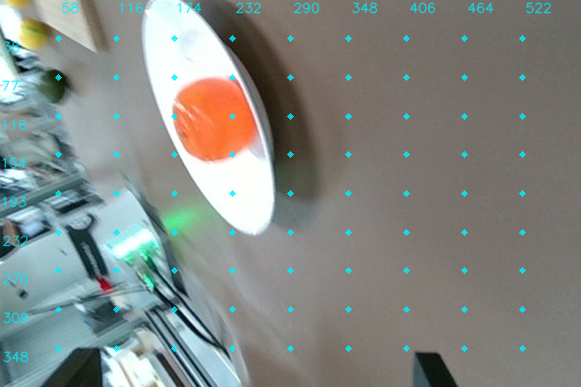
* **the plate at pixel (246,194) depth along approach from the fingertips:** 32.1cm.
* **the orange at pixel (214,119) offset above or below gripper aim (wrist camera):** Up by 7.1cm.
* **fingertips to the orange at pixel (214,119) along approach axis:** 25.6cm.
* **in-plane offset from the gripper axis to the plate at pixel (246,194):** Left by 3.2cm / up by 0.2cm.
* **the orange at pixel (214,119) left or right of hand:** Left.
